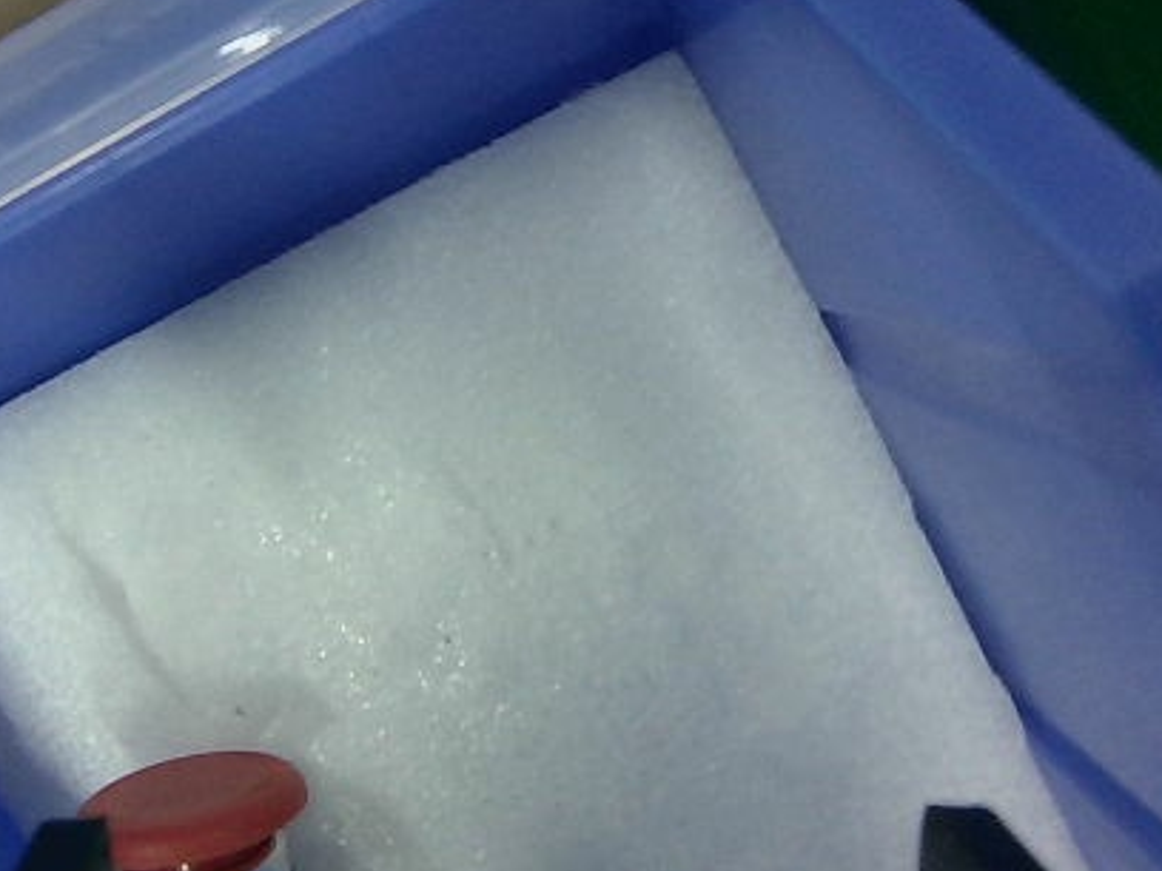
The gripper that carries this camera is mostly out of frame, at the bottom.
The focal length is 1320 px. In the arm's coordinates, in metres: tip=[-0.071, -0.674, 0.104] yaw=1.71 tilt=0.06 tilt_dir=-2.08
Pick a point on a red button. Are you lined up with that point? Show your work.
Red button: at (197, 818)
Going straight down, the gripper lands at: (498, 676)
Gap right in the picture ~ -0.046 m
Gap up in the picture ~ -0.013 m
Picture right, in the arm's axes = (cos(yaw), sin(yaw)) = (cos(1.71), sin(1.71)) = (-0.139, 0.990)
Picture up, in the arm's axes = (-sin(yaw), cos(yaw)) = (-0.990, -0.139)
Move = gap right * picture right + gap up * picture up = -0.046 * (-0.139, 0.990) + (-0.013) * (-0.990, -0.139) = (0.019, -0.044) m
New position = tip + move = (-0.071, -0.674) + (0.019, -0.044) = (-0.052, -0.718) m
Distance to move = sqrt(0.019**2 + (-0.044)**2) = 0.048 m
Lined up (within 0.02 m)? 0.048 >= 0.02, so no
